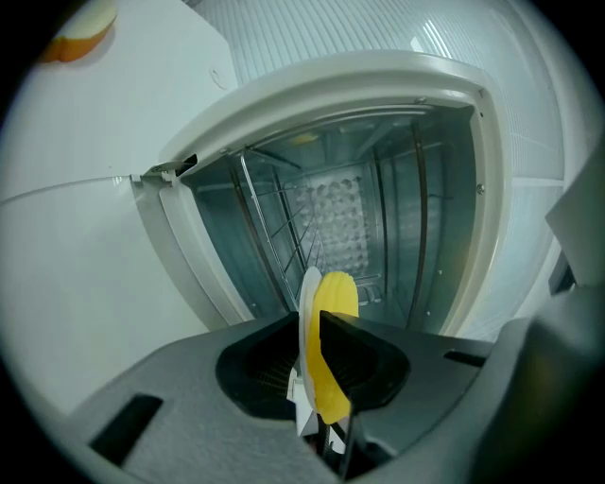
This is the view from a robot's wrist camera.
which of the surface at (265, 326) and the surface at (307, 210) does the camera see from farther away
the surface at (307, 210)
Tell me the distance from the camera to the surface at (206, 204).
about 11.7 cm
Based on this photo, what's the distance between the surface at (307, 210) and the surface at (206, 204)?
about 22.7 cm
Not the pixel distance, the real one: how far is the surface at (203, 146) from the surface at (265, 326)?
about 12.9 cm
